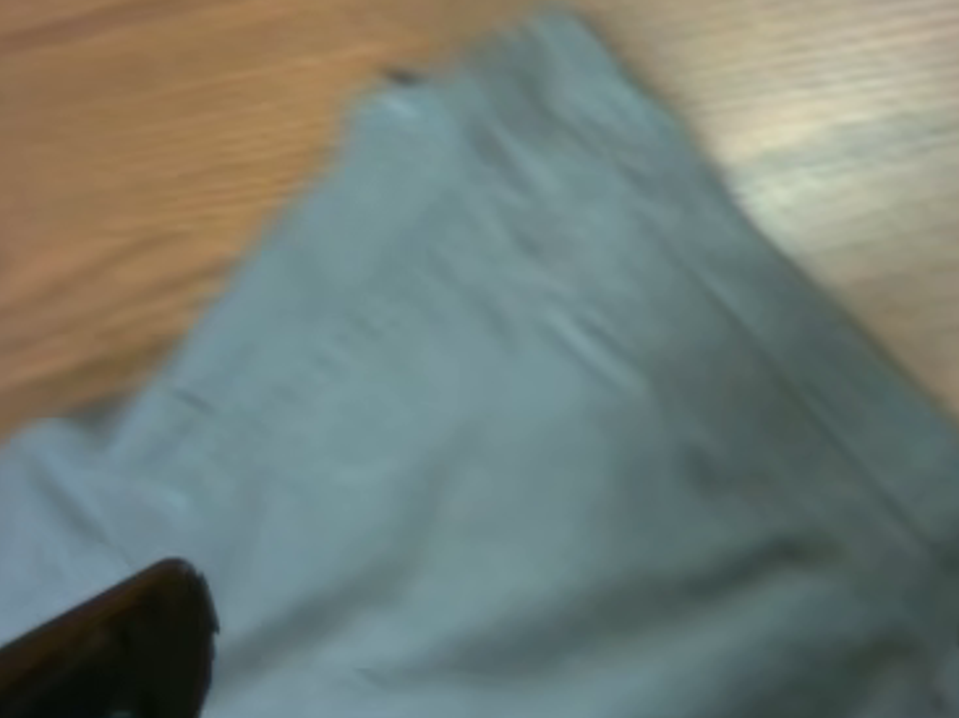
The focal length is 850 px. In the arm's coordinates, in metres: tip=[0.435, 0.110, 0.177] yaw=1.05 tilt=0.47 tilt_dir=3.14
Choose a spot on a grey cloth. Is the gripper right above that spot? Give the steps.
Grey cloth: at (586, 520)
Spot straight below the gripper: (729, 395)
Offset right in the image: about -0.047 m
Offset up in the image: about -0.045 m
Image right, in the arm's axes = (cos(yaw), sin(yaw)) = (cos(1.05), sin(1.05)) = (0.498, 0.867)
Image up, in the arm's axes = (-sin(yaw), cos(yaw)) = (-0.867, 0.498)
Move = offset right * image right + offset up * image up = -0.047 * (0.498, 0.867) + (-0.045) * (-0.867, 0.498) = (0.016, -0.063) m
Goal = tip + move = (0.435, 0.110) + (0.016, -0.063) = (0.451, 0.047) m
Length of the move = sqrt(0.016^2 + (-0.063)^2) = 0.065 m
Lined up (within 0.02 m)? 0.065 >= 0.02, so no
